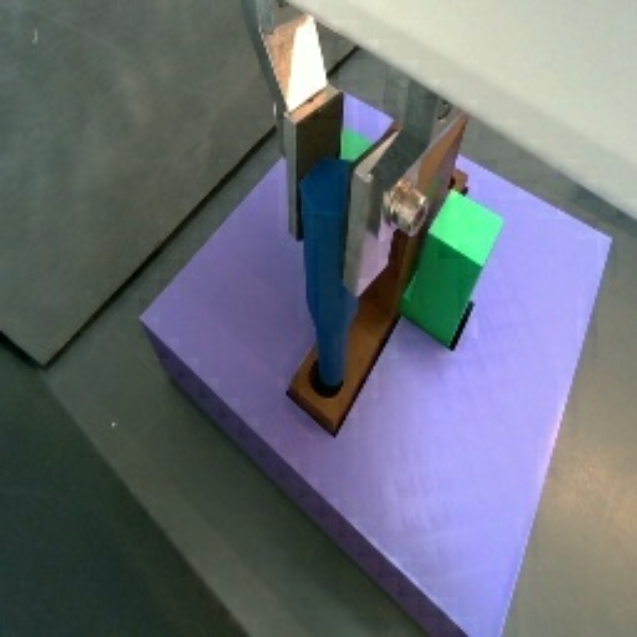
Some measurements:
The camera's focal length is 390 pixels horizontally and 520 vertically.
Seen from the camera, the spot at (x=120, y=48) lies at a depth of 312 mm.
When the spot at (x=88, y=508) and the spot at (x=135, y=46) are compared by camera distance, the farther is the spot at (x=135, y=46).
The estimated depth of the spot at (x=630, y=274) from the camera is 324 mm.
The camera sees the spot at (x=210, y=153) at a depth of 360 mm.
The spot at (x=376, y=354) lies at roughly 235 mm from the camera.
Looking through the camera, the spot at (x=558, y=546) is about 234 mm away.
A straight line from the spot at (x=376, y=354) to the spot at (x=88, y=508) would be 169 mm long.
